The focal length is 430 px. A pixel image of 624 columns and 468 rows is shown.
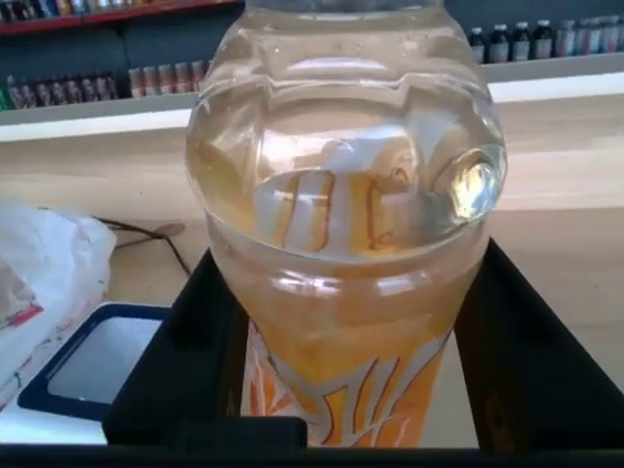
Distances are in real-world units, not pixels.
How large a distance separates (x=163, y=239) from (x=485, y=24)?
1.614 metres

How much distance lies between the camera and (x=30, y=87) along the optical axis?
175.3 cm

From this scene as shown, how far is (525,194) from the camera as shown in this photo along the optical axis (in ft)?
1.654

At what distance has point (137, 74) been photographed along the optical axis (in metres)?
1.832

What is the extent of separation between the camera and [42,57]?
74.38 inches

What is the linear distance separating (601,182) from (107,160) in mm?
642

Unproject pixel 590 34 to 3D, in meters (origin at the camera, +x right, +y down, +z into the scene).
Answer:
(0.999, -0.717, 1.507)

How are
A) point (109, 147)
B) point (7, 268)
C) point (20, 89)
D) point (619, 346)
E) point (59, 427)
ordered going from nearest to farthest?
point (59, 427) < point (619, 346) < point (7, 268) < point (109, 147) < point (20, 89)

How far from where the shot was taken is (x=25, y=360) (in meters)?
0.320

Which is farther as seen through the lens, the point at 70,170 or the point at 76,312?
the point at 70,170

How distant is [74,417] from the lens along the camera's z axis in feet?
0.772

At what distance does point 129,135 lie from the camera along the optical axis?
1.920ft

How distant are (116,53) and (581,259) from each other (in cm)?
203.2

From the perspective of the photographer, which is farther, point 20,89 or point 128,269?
point 20,89

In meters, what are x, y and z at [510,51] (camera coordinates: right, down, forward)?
(0.753, -0.695, 1.606)

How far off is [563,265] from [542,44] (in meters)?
1.505

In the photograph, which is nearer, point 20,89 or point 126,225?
point 126,225

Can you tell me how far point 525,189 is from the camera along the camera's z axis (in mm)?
501

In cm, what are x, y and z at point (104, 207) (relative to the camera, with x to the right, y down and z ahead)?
(-32.1, -4.1, 65.8)

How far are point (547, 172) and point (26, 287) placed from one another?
592 mm

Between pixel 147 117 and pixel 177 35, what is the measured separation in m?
1.605

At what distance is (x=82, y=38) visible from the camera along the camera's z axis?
184.9cm

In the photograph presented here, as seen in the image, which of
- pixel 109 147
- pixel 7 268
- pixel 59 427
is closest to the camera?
pixel 59 427
